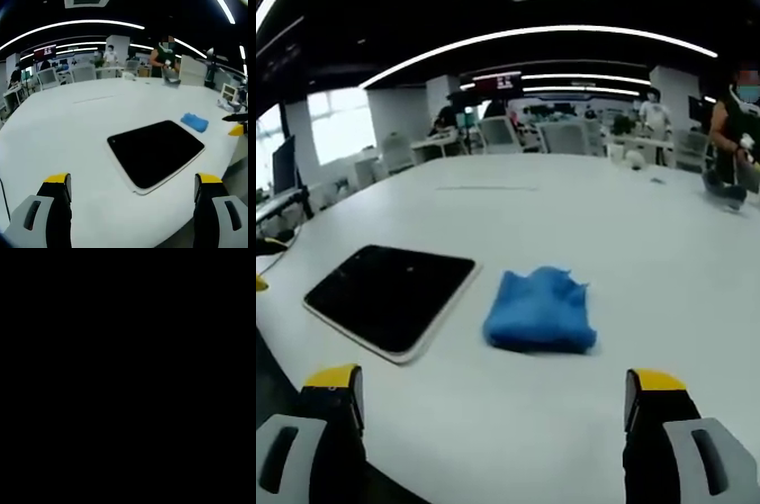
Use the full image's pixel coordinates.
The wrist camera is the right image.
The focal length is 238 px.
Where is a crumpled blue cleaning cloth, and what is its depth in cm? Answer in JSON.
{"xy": [539, 309], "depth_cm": 19.3}
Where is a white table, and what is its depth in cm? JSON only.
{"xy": [651, 260], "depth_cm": 26.3}
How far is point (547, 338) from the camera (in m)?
0.18
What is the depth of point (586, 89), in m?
4.15
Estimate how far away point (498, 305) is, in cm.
22.7
